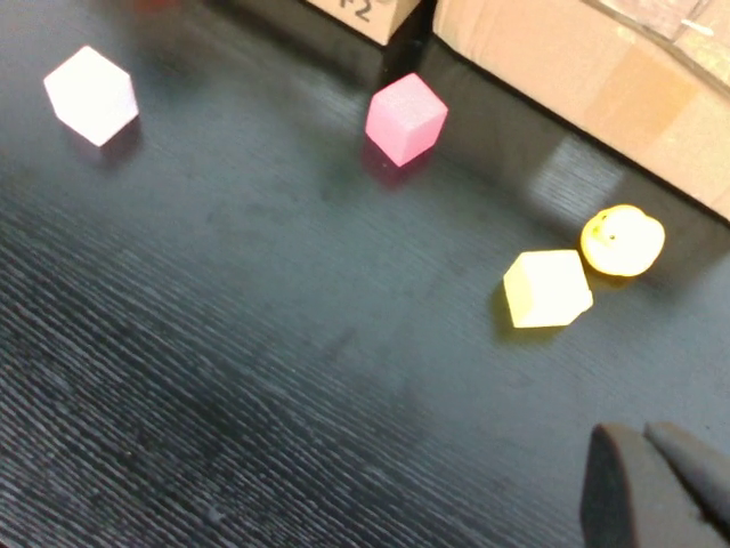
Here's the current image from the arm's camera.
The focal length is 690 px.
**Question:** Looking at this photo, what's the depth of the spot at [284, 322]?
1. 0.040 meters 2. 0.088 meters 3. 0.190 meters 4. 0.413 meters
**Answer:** 4.

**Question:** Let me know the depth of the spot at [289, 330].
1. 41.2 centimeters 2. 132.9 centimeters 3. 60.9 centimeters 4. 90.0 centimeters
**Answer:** 1.

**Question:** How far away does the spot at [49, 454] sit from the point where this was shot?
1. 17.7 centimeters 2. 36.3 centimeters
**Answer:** 2.

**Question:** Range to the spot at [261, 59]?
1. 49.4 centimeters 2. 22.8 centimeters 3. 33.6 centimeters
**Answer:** 1.

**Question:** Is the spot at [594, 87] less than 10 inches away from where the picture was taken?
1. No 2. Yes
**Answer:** 1.

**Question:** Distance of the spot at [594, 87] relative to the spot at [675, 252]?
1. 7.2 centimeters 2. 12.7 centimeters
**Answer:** 2.

